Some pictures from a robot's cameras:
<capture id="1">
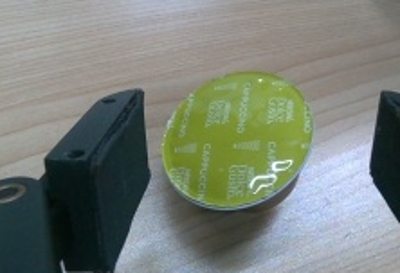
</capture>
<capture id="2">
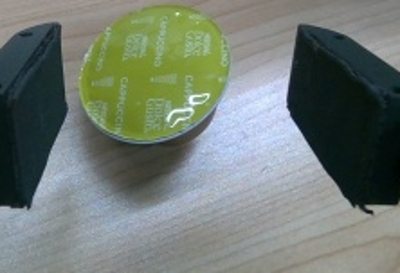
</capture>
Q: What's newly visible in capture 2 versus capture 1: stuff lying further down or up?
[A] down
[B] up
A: A
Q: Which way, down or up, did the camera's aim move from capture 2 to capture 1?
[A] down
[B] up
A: B
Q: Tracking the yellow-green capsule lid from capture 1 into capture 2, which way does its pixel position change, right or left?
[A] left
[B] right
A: A
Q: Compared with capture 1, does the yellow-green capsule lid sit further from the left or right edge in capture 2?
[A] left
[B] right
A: B
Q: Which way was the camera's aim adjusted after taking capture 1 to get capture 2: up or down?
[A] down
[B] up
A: A
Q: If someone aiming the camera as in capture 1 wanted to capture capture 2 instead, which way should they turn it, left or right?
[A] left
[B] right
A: B
